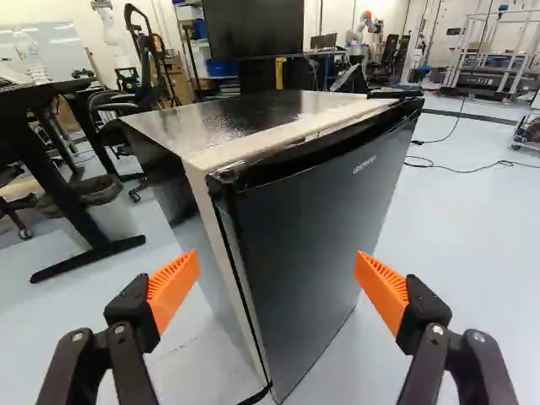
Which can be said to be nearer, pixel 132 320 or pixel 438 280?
pixel 132 320

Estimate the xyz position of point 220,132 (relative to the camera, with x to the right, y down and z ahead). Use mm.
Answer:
(-77, -107, 269)

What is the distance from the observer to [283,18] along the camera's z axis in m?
3.079

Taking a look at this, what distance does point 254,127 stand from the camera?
27.7cm

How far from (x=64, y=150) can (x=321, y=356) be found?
2959 millimetres

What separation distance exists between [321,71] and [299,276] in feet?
22.808

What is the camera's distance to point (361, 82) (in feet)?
15.597

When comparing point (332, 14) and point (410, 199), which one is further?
point (332, 14)

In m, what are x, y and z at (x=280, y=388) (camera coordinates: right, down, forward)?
(0.006, 0.479, 0.542)

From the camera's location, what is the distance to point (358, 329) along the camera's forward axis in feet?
2.578

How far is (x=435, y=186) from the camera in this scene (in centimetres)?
164.3

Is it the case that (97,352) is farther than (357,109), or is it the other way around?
(357,109)

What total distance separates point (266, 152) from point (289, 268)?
167mm

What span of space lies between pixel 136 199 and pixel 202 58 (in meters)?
3.890

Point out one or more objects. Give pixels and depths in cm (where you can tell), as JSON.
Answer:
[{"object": "dark door", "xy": [312, 245], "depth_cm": 30.3}, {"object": "dark lip", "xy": [312, 151], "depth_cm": 24.0}, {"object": "desk", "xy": [51, 89]}]

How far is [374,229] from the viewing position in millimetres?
522

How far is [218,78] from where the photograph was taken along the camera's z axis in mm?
4231

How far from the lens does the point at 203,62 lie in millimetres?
4124
